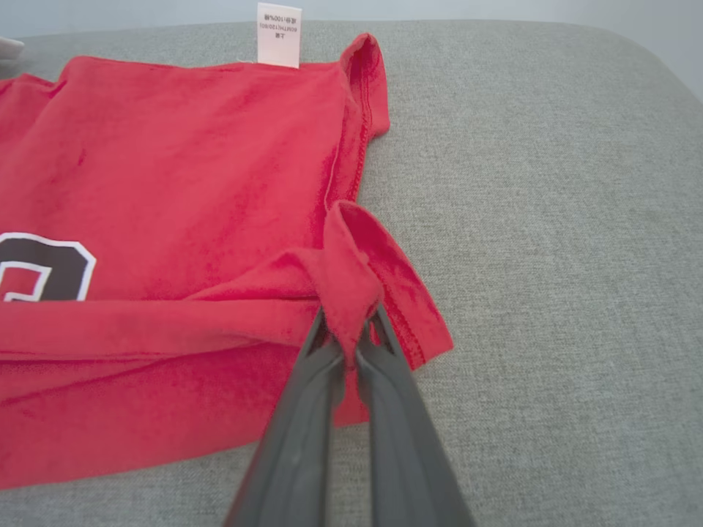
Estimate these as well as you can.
Question: Tell me the distance between the camera and the spot at pixel (151, 134). Measure in mm. A rough figure will do. Leave out the unit.
Answer: 191

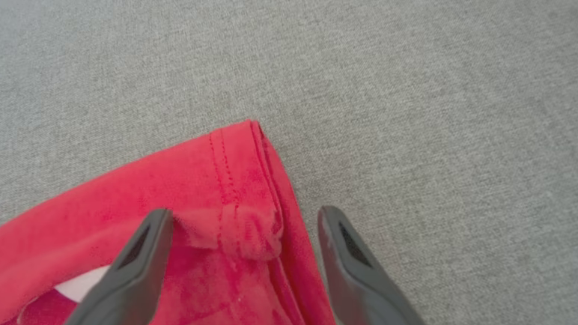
Question: Tell me the distance between the camera and the spot at pixel (222, 162). Measure in mm. A rough figure will do. Leave out the unit.
Answer: 140

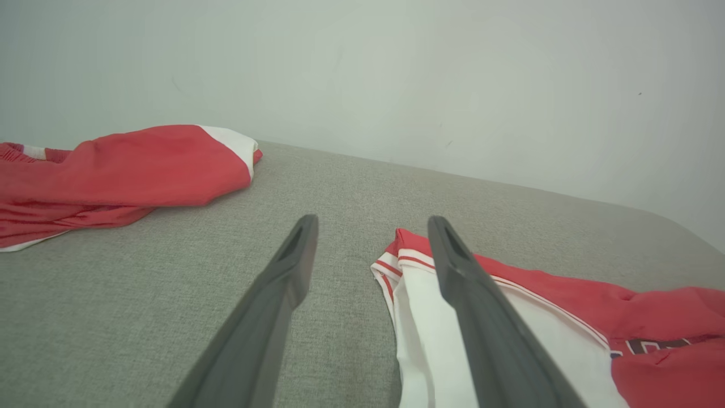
Question: Tell me the distance between the camera and the spot at pixel (92, 262). Measure in mm. A rough figure will do. Leave out the unit.
Answer: 201

